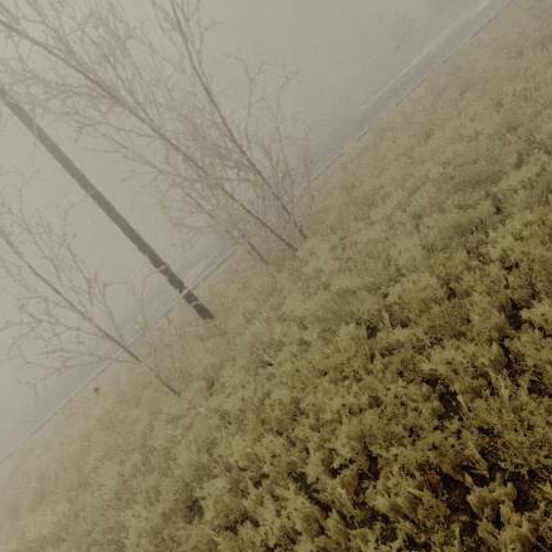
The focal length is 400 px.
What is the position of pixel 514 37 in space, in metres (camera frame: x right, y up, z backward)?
(7.75, 7.71, -14.70)

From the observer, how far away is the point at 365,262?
26.8 ft

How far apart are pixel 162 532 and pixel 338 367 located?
3.56 m

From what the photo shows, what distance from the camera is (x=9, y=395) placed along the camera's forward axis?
26.4m

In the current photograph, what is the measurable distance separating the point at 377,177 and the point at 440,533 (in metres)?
10.2

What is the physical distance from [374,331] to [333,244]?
3.96 m

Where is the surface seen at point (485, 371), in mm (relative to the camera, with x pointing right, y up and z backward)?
(2405, -1125, -4732)

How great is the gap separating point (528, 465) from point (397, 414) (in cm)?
139

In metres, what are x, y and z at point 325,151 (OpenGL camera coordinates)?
(2.31, 5.96, -20.63)

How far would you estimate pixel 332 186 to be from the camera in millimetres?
14901

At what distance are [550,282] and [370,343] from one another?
95.2 inches

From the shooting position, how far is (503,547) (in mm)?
3048

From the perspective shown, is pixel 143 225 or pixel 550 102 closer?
pixel 550 102

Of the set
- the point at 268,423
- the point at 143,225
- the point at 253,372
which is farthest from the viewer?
the point at 143,225

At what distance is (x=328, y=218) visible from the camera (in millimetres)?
12185

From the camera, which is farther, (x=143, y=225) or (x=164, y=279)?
(x=143, y=225)

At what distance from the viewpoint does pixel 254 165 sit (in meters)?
10.7

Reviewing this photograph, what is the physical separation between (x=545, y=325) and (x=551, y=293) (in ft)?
1.98

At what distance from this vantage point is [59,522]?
7425mm

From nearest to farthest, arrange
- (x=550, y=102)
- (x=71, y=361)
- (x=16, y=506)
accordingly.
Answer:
(x=550, y=102) → (x=16, y=506) → (x=71, y=361)

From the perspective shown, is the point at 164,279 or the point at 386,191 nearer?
the point at 386,191

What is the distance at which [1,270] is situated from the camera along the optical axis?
34.6m
